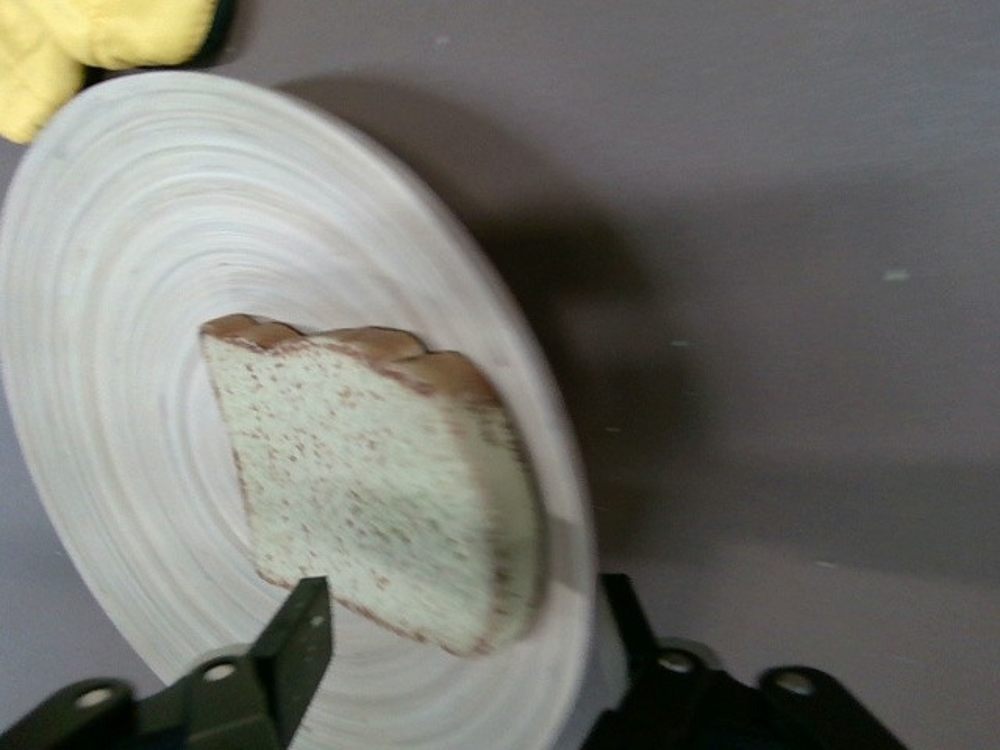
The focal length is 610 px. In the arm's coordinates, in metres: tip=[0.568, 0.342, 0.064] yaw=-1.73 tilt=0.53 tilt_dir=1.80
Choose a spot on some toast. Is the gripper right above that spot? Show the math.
Toast: at (369, 471)
Where the gripper would land: (501, 556)
Error right in the picture ≈ -0.053 m
Error up in the picture ≈ 0.015 m
Picture right, in the arm's axes = (cos(yaw), sin(yaw)) = (cos(-1.73), sin(-1.73)) = (-0.159, -0.987)
Picture up, in the arm's axes = (-sin(yaw), cos(yaw)) = (0.987, -0.159)
Move = error right × picture right + error up × picture up = -0.053 × (-0.159, -0.987) + 0.015 × (0.987, -0.159) = (0.023, 0.050) m
Target = tip + move = (0.568, 0.342) + (0.023, 0.050) = (0.591, 0.392) m
Length of the move = √(0.023² + 0.050²) = 0.055 m
Lined up (within 0.02 m)? 0.055 ≥ 0.02, so no
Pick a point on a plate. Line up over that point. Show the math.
Plate: at (125, 236)
Where the gripper would land: (501, 556)
Error right in the picture ≈ -0.174 m
Error up in the picture ≈ 0.088 m
Picture right, in the arm's axes = (cos(yaw), sin(yaw)) = (cos(-1.73), sin(-1.73)) = (-0.159, -0.987)
Picture up, in the arm's axes = (-sin(yaw), cos(yaw)) = (0.987, -0.159)
Move = error right × picture right + error up × picture up = -0.174 × (-0.159, -0.987) + 0.088 × (0.987, -0.159) = (0.115, 0.158) m
Target = tip + move = (0.568, 0.342) + (0.115, 0.158) = (0.683, 0.500) m
Length of the move = √(0.115² + 0.158²) = 0.195 m
Lined up to begin with (within 0.02 m)? 0.195 ≥ 0.02, so no
